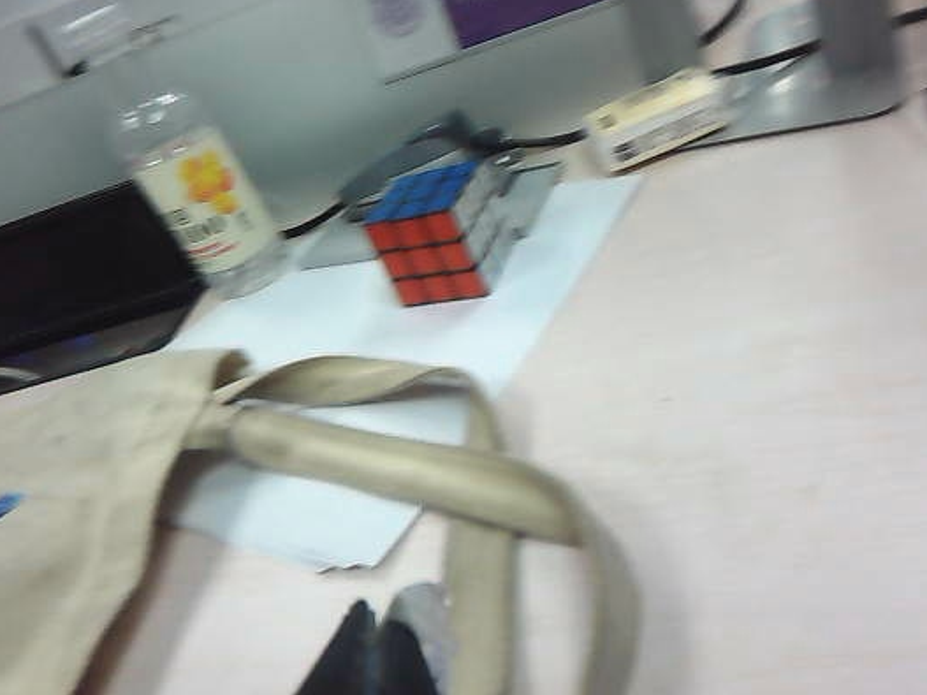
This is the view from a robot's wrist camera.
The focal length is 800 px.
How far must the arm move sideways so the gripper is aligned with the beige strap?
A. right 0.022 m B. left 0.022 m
A.
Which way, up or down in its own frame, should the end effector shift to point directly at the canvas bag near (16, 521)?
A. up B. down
B.
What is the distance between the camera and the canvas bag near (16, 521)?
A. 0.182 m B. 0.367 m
B.
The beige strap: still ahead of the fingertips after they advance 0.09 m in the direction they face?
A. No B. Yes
B.
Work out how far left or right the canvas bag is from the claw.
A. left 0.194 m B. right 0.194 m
A.
